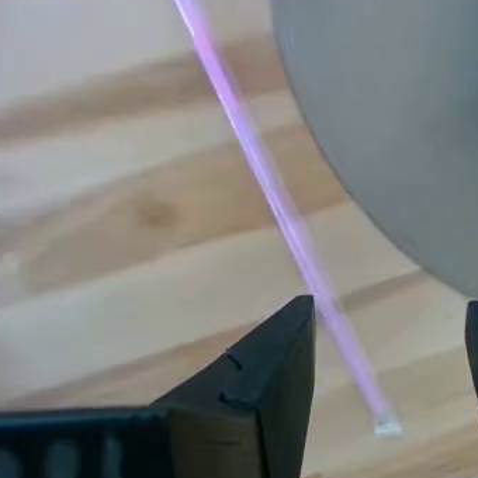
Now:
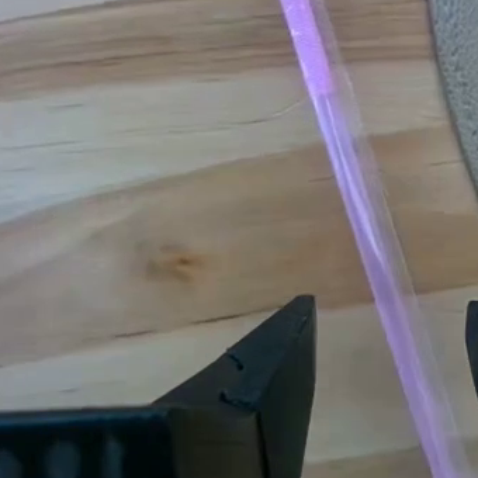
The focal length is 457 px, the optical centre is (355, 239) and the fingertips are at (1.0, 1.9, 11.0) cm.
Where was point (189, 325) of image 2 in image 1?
[175, 251]
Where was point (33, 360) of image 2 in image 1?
[84, 282]
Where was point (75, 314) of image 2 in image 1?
[107, 251]
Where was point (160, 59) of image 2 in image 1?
[142, 103]
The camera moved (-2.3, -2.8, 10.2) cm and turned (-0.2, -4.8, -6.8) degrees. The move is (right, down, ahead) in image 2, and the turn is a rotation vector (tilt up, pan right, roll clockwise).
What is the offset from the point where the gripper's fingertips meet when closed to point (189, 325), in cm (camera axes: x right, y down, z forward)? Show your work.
In image 1: (175, 251)
Lens distortion: small
Corrected for the turn = (175, 251) rotated by (0.2, 4.8, 6.8) degrees = (218, 231)
Shift in y = 231 - 325 = -94 px
Pixels from centre = 231 - 239 = -8 px
Depth = (focal length × move down - pixels from centre × move ahead) / shift = (457 × (-2.8) - (-8) × 10.2) / (-94) = (-1279.6 - (-81.6)) / (-94) = -1198 / (-94) = 12.7 cm
Right of the camera = (x - centre x) × depth / focal length = (189 - 355) × 12.7 / 457 = -4.6 cm
Down from the camera = (y - centre y) × depth / focal length = (325 - 239) × 12.7 / 457 = 2.4 cm
From the fingertips = (right, down, depth) - fingertips = (-4.6, 2.4, 12.7) - (1.0, 1.9, 11.0) = (-5.6, 0.5, 1.7) cm
Between the fingers? no
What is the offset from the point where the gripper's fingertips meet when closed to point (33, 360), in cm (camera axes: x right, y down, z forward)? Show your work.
In image 1: (84, 282)
Lens distortion: small
Corrected for the turn = (84, 282) rotated by (0.2, 4.8, 6.8) degrees = (130, 250)
Shift in y = 250 - 360 = -110 px
Pixels from centre = 250 - 239 = 11 px
Depth = (focal length × move down - pixels from centre × move ahead) / shift = (457 × (-2.8) - 11 × 10.2) / (-110) = (-1279.6 - 112.2) / (-110) = -1391.8 / (-110) = 12.7 cm
Right of the camera = (x - centre x) × depth / focal length = (33 - 355) × 12.7 / 457 = -8.9 cm
Down from the camera = (y - centre y) × depth / focal length = (360 - 239) × 12.7 / 457 = 3.4 cm
From the fingertips = (right, down, depth) - fingertips = (-8.9, 3.4, 12.7) - (1.0, 1.9, 11.0) = (-9.9, 1.5, 1.7) cm
Between the fingers? no
